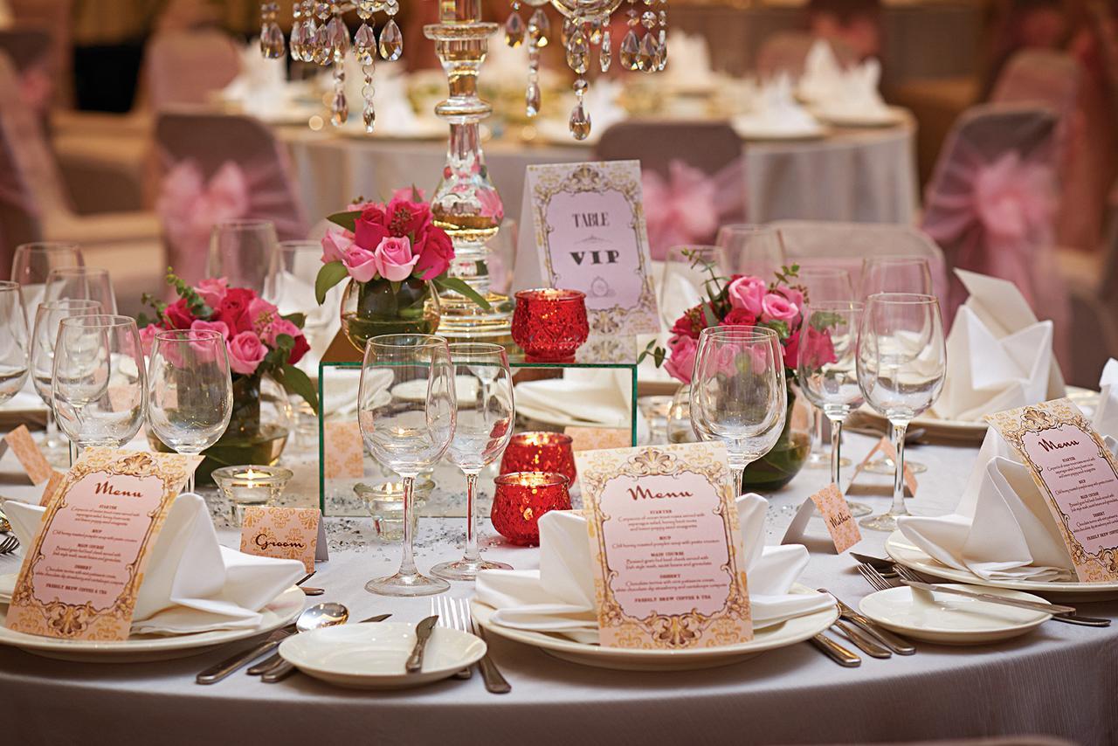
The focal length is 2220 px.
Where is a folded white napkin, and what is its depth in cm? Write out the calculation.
Location: (575, 577)
Edges: (478, 587), (806, 563)
Apparent size = sqrt((806 - 478)**2 + (587 - 563)**2) = 329 px
True size ~ 24.7 cm
Distance from the camera = focal length * true size / apparent size = 2220 * 24.7 / 329 = 166.7 cm
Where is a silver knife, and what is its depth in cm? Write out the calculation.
Location: (990, 598)
Edges: (899, 578), (1073, 611)
Apparent size = sqrt((1073 - 899)**2 + (611 - 578)**2) = 177 px
True size ~ 13.5 cm
Distance from the camera = focal length * true size / apparent size = 2220 * 13.5 / 177 = 169.3 cm
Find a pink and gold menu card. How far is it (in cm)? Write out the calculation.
Location: (664, 546)
Edges: (642, 447), (689, 646)
Apparent size = sqrt((689 - 642)**2 + (646 - 447)**2) = 204 px
True size ~ 15.1 cm
Distance from the camera = focal length * true size / apparent size = 2220 * 15.1 / 204 = 164.3 cm
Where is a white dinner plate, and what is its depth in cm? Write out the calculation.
Location: (665, 658)
Edges: (487, 631), (837, 618)
Apparent size = sqrt((837 - 487)**2 + (631 - 618)**2) = 350 px
True size ~ 25.3 cm
Distance from the camera = focal length * true size / apparent size = 2220 * 25.3 / 350 = 160.5 cm
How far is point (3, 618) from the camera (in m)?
1.67
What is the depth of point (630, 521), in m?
1.65
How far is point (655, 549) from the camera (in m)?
1.64
